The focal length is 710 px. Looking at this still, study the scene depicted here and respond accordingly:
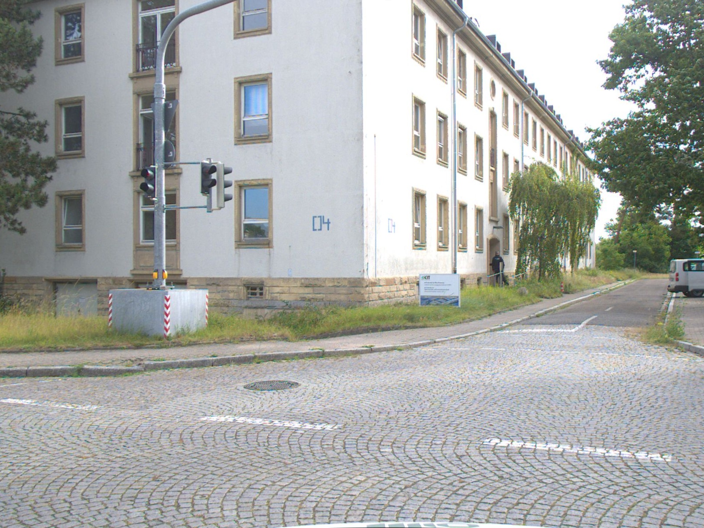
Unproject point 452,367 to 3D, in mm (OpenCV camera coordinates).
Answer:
(1572, 1532, 10988)

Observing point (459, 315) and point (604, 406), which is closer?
point (604, 406)

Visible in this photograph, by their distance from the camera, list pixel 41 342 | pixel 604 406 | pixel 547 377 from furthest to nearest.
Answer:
pixel 41 342 → pixel 547 377 → pixel 604 406

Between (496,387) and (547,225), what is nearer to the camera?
(496,387)

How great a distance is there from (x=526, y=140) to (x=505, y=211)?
793 cm

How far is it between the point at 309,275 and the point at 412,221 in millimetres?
5170

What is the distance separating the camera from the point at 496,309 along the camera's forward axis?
2324 cm

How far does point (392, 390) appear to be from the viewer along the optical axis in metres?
8.98

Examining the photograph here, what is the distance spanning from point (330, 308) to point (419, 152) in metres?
9.39

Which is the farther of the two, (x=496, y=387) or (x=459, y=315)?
(x=459, y=315)

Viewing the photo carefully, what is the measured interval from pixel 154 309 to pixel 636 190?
772 inches

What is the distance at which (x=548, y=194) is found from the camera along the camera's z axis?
1533 inches

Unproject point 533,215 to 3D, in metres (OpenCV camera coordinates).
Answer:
(10.12, -2.56, 39.30)

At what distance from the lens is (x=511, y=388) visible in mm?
8894

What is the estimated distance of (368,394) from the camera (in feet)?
28.8

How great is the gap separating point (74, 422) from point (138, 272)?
1999cm

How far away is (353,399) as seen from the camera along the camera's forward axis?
27.5 feet

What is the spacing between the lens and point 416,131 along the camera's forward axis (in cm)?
2825

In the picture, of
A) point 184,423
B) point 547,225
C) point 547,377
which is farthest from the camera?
point 547,225

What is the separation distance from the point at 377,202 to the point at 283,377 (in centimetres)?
1409

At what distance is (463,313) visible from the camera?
20998 mm

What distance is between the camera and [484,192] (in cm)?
3650

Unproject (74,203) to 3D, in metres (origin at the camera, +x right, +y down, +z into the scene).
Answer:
(-11.27, -2.36, 29.39)
